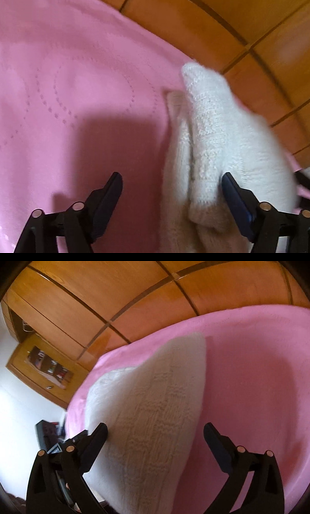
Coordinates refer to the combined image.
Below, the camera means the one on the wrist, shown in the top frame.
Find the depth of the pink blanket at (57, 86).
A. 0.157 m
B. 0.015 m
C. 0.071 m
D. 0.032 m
A. 0.157 m

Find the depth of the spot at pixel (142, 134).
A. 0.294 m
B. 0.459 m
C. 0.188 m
C. 0.188 m

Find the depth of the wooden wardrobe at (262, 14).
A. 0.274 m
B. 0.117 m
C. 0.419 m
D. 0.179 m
A. 0.274 m

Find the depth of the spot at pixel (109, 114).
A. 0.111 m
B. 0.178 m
B. 0.178 m

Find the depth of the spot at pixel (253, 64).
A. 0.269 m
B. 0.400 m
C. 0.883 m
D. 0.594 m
B. 0.400 m

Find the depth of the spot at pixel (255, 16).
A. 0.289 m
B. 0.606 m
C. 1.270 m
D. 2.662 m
A. 0.289 m

